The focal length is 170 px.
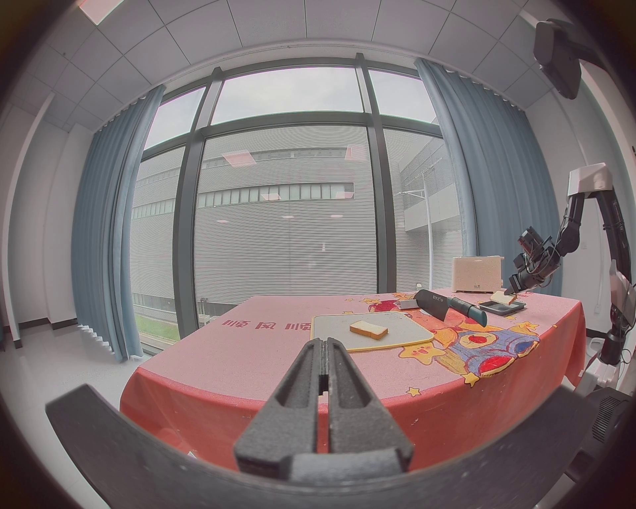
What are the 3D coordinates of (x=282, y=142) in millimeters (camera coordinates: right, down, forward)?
(-274, -867, 1179)

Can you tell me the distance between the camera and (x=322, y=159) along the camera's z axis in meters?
1.183

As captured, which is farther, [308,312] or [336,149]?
[336,149]

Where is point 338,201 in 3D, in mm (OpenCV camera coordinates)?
(143, -373, 1183)

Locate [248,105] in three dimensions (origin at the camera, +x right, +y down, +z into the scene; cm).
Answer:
(-61.2, -132.0, 117.4)

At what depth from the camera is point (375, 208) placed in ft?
3.846

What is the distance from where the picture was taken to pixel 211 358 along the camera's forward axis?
241 mm

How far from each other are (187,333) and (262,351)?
1239 mm

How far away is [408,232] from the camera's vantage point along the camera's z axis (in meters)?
1.098

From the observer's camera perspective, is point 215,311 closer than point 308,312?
No

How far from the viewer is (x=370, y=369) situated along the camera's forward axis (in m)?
0.226

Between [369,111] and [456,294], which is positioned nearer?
[456,294]

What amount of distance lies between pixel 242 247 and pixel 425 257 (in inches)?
51.33

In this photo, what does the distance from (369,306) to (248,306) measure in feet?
1.385

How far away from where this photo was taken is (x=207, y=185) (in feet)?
3.925

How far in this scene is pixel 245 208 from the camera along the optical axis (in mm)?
1187

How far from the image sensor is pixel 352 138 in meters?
1.183

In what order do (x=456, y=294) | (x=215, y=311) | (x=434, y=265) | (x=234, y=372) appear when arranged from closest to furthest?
(x=234, y=372), (x=456, y=294), (x=434, y=265), (x=215, y=311)

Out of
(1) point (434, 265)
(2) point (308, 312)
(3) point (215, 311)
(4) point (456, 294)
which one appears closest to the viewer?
(2) point (308, 312)

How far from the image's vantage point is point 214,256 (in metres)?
1.193

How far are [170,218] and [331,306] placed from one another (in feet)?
4.859

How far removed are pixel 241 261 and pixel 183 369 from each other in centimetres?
105.8

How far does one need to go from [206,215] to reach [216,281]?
519mm
